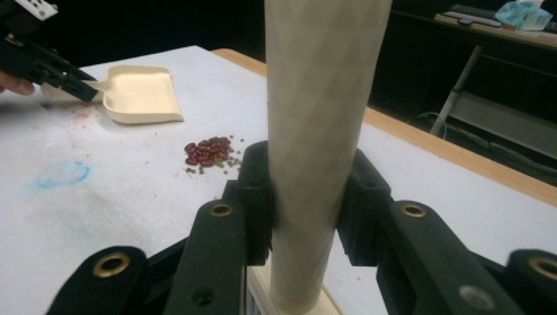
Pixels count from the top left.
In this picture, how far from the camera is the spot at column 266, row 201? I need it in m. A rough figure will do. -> approximately 0.08 metres
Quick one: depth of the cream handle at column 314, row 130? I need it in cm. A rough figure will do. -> approximately 7 centimetres
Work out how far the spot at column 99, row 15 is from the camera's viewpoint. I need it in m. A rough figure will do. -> approximately 0.97 metres
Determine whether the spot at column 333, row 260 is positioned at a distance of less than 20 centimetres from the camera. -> no
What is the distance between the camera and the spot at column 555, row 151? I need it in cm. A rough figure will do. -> approximately 133 centimetres
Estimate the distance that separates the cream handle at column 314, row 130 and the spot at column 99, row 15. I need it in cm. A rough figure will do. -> approximately 119 centimetres
